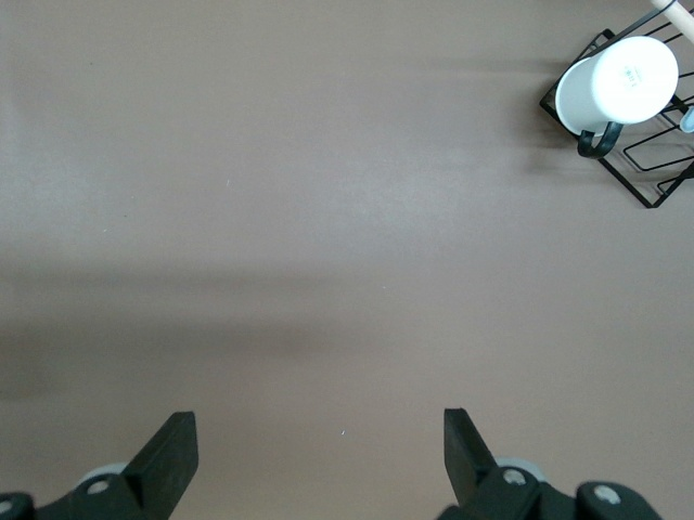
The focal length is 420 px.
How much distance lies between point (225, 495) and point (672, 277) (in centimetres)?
73.9

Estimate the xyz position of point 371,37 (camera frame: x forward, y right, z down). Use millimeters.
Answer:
(572, 30, -308)

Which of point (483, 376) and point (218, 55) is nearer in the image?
point (218, 55)

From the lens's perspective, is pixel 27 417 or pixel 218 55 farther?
pixel 27 417

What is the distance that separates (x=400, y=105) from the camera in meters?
0.581

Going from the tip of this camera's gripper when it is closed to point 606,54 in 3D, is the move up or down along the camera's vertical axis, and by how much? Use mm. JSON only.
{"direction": "up", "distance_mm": 281}

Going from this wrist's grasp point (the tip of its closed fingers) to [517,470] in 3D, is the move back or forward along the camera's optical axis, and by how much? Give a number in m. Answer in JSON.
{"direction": "back", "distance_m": 0.059}

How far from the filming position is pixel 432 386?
0.618 meters

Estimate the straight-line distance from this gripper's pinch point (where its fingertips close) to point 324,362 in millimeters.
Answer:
456

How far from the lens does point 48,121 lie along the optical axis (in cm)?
57.3

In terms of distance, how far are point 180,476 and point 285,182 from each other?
489 mm

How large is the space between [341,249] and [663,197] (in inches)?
18.35

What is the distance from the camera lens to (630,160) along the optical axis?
591mm

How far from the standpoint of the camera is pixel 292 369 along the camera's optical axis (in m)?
0.611

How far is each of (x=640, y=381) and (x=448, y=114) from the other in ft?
1.606

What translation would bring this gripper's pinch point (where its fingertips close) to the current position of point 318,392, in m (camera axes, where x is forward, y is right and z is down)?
(0.451, -0.035, 0.133)

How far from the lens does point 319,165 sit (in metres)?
0.587

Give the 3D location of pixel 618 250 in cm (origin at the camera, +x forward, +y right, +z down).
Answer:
(60.5, 39.1, -1.6)

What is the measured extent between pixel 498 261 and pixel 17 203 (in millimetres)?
684

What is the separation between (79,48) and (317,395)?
1.922 ft

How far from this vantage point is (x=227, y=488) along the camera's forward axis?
625 millimetres

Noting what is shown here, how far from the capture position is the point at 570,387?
0.622 metres

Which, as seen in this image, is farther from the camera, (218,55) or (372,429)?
(372,429)

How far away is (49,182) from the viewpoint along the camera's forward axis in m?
0.580

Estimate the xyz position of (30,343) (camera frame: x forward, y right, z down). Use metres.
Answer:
(0.599, -0.460, 0.119)
